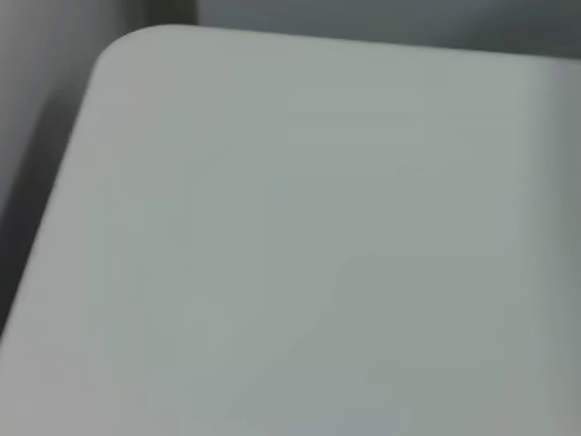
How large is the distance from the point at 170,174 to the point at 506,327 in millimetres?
126

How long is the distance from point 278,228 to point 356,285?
35 mm

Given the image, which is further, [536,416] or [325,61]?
[325,61]

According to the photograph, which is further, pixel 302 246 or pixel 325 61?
pixel 325 61

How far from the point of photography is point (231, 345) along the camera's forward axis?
310 millimetres

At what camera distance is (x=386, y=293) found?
0.327m

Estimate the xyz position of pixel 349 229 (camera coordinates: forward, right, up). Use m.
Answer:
(0.346, 0.020, -0.004)

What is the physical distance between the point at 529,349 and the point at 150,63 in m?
0.184

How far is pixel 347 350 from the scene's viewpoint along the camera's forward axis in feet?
1.019

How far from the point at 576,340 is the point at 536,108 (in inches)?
4.28

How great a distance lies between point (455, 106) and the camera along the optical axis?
1.287 ft

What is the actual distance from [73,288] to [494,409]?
135 mm

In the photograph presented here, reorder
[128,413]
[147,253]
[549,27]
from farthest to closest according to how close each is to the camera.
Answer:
[549,27] > [147,253] > [128,413]

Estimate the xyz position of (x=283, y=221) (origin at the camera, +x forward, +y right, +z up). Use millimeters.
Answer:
(347, -2, -1)

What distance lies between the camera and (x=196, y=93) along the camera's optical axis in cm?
39.1

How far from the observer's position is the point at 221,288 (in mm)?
325

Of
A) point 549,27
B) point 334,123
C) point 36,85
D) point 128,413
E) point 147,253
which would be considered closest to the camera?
point 128,413

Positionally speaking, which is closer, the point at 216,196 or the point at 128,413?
the point at 128,413

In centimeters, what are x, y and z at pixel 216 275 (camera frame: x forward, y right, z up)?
(32.9, -2.4, -1.8)

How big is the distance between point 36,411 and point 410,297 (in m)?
0.121

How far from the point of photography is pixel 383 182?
362 millimetres

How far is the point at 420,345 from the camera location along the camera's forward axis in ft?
1.028

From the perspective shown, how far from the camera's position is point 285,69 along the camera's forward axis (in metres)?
0.404
